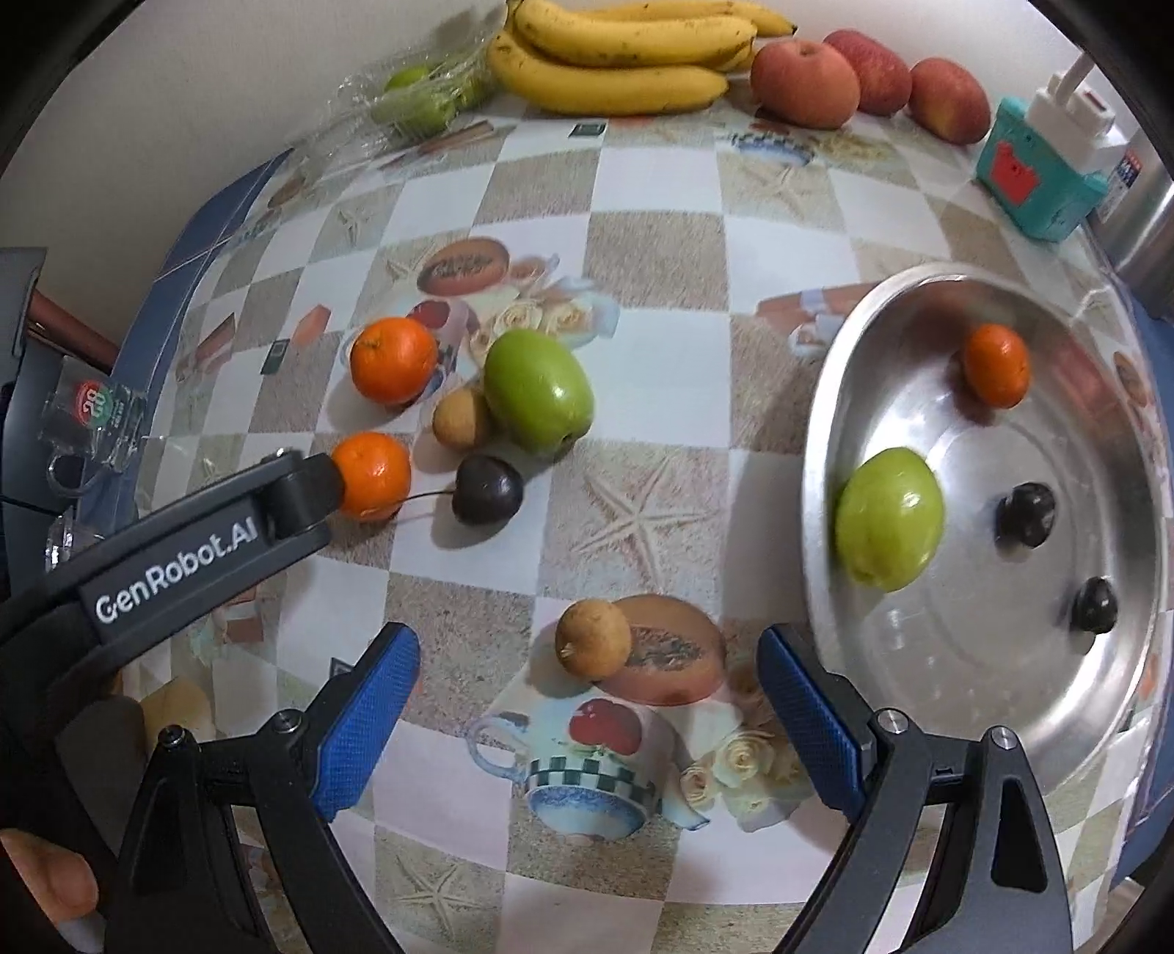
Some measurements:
### Before I pick it up, is the small brown fruit at x=593, y=637 wider than 6 cm?
no

### camera to the steel plate distance pls
13 cm

### depth of the small brown fruit at x=593, y=637
13 cm

### From where this photo was taken, how far away is the green fruit at x=890, y=508?
11 cm

